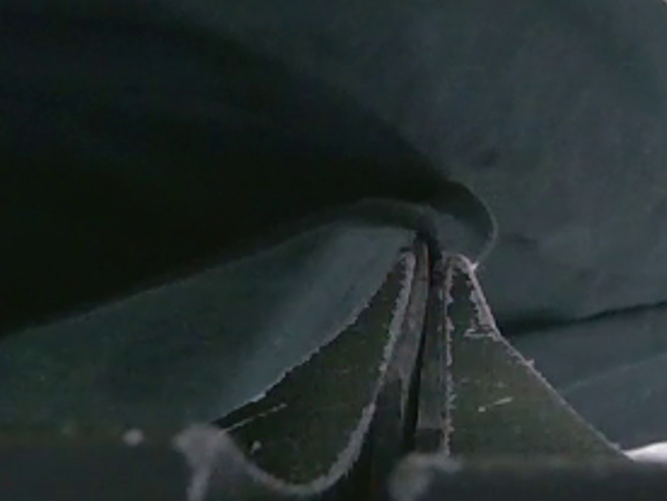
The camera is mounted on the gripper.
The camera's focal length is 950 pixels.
Comparing how far pixel (644, 393) and pixel (443, 42) are from the camera, the nearer is pixel (443, 42).
The image puts pixel (146, 39) at a depth of 212 millimeters.
Behind pixel (160, 180), at a greater camera distance, sits pixel (392, 134), by 37 millimeters.
Comparing pixel (143, 204) with pixel (523, 114), the object at greater depth is pixel (523, 114).
The actual distance between pixel (143, 204) and pixel (644, 393) is close to 443 millimeters.
